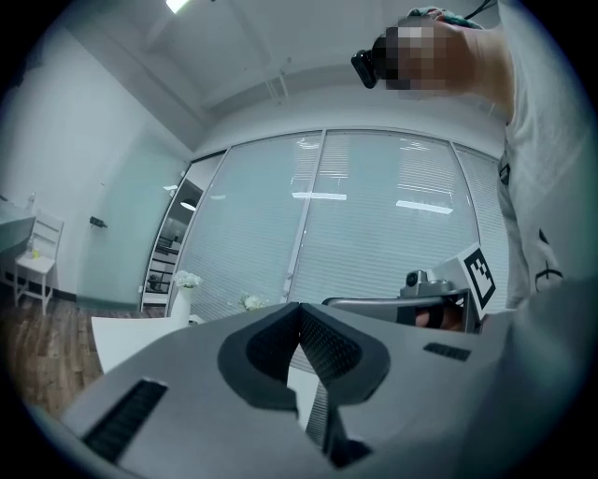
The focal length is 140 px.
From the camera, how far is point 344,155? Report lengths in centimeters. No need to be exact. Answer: roughly 90 cm
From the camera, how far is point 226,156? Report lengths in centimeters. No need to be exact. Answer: roughly 137 cm
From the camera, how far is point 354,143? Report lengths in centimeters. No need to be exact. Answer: roughly 91 cm
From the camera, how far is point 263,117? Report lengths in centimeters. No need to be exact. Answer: roughly 144 cm
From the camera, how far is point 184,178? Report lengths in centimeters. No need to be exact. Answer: roughly 167 cm
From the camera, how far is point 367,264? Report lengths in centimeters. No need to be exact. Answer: roughly 64 cm
